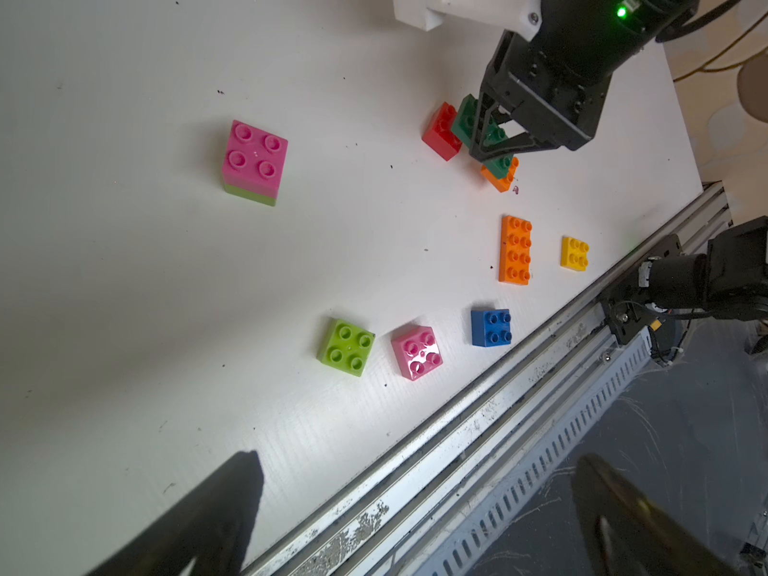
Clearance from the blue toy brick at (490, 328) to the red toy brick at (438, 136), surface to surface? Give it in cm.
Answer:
13
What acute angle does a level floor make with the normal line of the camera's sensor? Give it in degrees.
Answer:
69
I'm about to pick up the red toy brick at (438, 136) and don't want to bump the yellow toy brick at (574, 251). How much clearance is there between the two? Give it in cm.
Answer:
16
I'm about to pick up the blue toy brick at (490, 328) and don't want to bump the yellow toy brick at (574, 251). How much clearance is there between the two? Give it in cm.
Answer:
11
